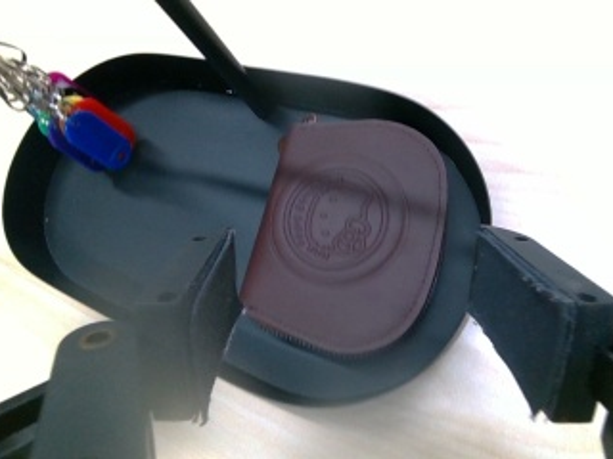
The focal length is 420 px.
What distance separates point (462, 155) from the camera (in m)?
0.187

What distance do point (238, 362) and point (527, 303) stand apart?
162mm

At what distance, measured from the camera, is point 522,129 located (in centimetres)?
20.2

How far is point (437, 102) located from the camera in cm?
22.2

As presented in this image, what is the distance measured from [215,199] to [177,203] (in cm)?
2.7

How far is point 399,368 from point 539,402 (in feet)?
0.368

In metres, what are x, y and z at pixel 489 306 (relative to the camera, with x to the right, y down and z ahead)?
(0.042, 0.018, 0.095)

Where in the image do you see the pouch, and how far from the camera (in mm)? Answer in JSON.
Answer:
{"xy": [347, 247], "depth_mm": 184}

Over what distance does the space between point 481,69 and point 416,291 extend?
131mm

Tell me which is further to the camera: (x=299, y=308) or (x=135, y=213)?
(x=135, y=213)

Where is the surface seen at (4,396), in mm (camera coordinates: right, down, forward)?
(-181, 101, 252)

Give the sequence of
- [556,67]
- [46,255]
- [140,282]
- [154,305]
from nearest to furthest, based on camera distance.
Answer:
[154,305], [556,67], [140,282], [46,255]

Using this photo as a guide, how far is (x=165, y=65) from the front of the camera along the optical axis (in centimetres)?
27.6

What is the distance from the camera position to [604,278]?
0.171 metres

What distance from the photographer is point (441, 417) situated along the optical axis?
174 millimetres

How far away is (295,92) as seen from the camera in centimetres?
23.6

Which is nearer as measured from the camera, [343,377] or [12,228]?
[343,377]

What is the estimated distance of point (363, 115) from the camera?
0.228m
